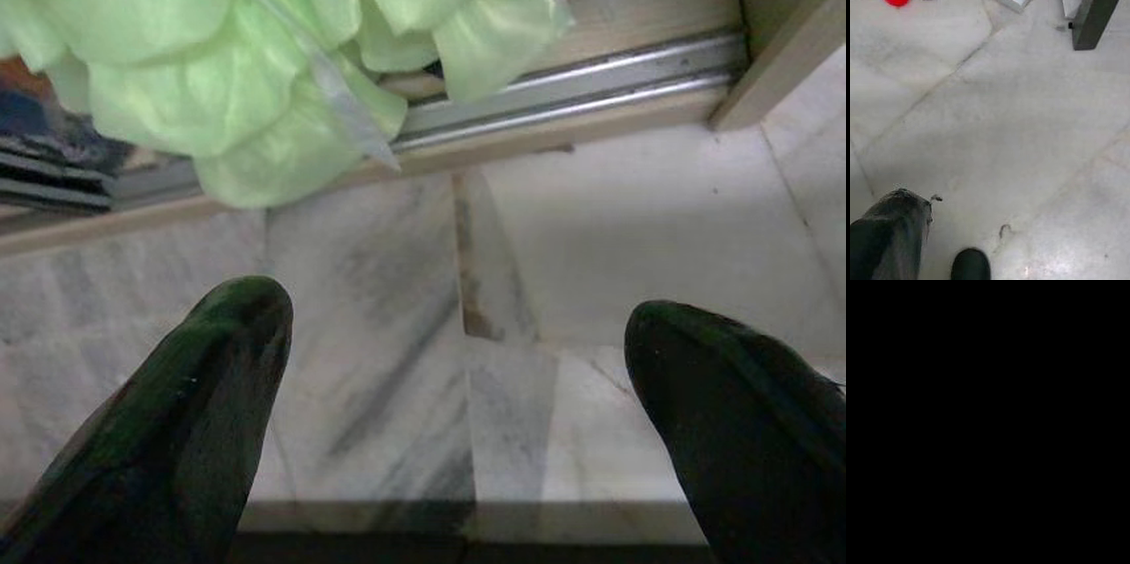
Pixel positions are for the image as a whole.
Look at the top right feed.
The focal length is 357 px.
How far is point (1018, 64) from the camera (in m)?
0.65
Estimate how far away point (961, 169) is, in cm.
64.5
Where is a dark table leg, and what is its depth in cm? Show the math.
Location: (1095, 17)
Edge pixels: (1078, 7), (1108, 22)
Size in pixels = sqrt((1108 - 1078)^2 + (22 - 7)^2) = 34 px
Physical size ≈ 5.5 cm
Depth = focal length * physical size / size in pixels = 357 * 5.5 / 34 = 57.8 cm
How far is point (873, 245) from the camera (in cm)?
6.8
